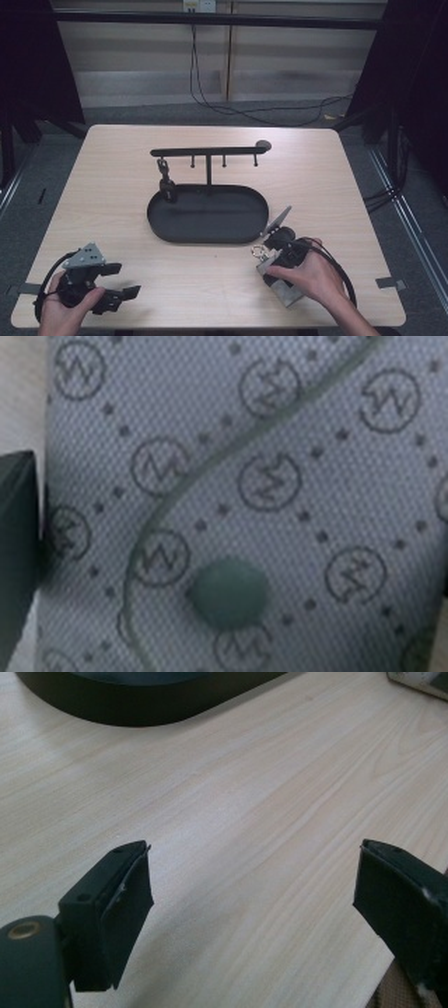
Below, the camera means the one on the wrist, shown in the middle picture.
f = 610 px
Prompt: What's the depth to the grey patterned pouch at (264, 465)?
Response: 7.9 centimeters

Prompt: Estimate depth: point (68, 362).
Response: 8.4 centimeters

Prompt: Depth estimate for point (264, 441), please.
Response: 7.8 centimeters

